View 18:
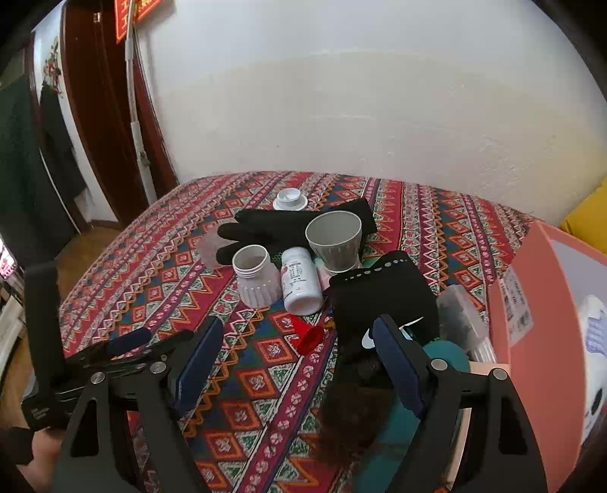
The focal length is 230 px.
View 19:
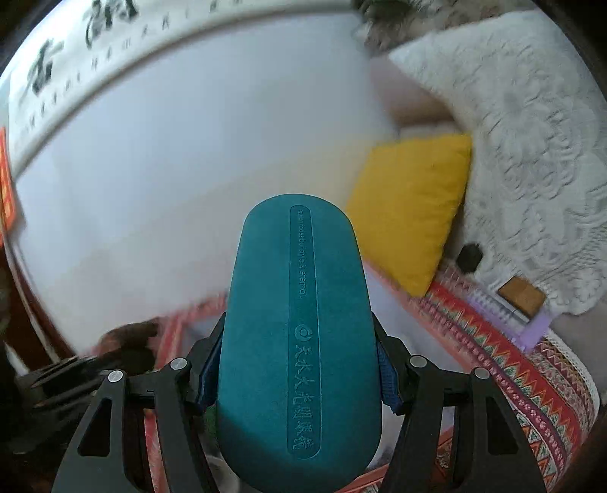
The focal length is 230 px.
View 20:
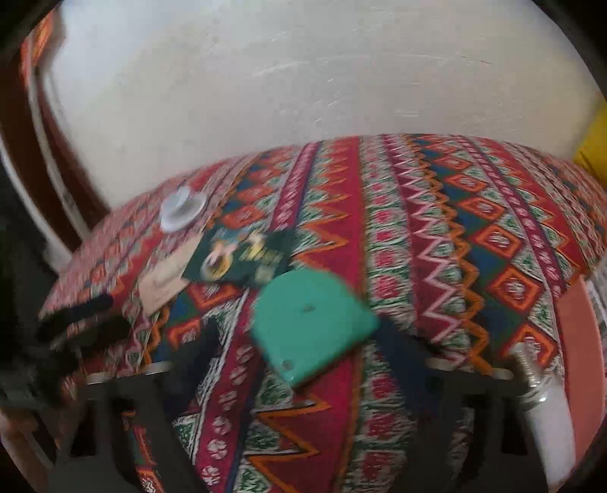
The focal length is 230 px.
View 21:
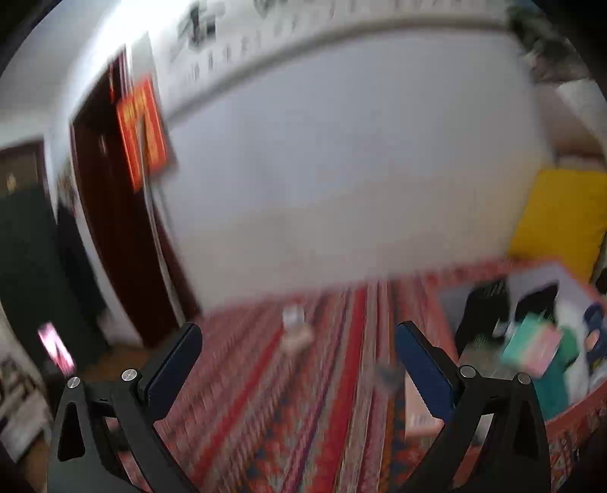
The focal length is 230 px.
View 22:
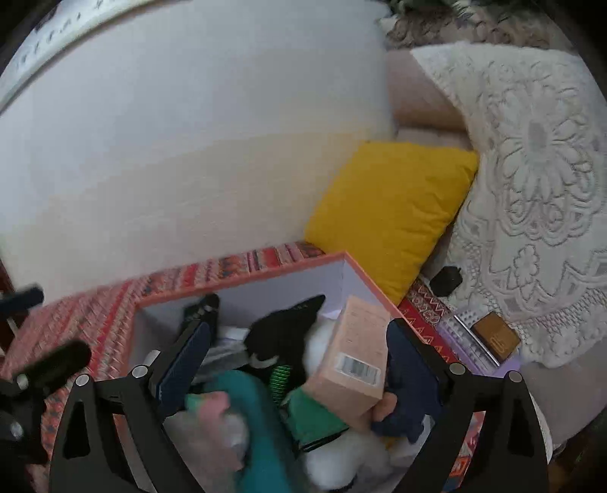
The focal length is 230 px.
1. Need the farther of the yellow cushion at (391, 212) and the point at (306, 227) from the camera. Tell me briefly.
The point at (306, 227) is further away.
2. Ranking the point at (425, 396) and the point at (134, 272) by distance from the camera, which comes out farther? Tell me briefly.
I'd go with the point at (134, 272).
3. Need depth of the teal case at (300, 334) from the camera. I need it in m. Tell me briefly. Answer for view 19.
0.084 metres or so.
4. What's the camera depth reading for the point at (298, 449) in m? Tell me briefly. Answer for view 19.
Estimated at 0.058 metres.
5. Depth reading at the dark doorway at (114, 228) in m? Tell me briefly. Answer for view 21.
Somewhere near 1.406 metres.
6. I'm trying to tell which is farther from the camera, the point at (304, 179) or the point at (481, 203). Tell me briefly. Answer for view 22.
Farther: the point at (304, 179)
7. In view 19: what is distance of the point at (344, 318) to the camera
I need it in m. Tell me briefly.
It's 0.090 metres away.
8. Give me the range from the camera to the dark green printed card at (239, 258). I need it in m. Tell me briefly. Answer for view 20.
Approximately 0.175 metres.
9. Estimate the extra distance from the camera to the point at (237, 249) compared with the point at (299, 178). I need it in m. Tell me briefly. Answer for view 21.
Approximately 0.181 metres.
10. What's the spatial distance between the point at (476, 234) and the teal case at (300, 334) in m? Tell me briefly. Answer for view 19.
roughly 0.553 metres
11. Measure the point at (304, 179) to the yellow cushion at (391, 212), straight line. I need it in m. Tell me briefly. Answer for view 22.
About 0.291 metres.
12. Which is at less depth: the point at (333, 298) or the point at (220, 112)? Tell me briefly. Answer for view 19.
The point at (333, 298), I think.
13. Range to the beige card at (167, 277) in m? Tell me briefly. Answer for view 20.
0.184 metres, roughly.
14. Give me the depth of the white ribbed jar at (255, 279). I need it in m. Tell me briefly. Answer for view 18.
Depth: 0.269 metres.
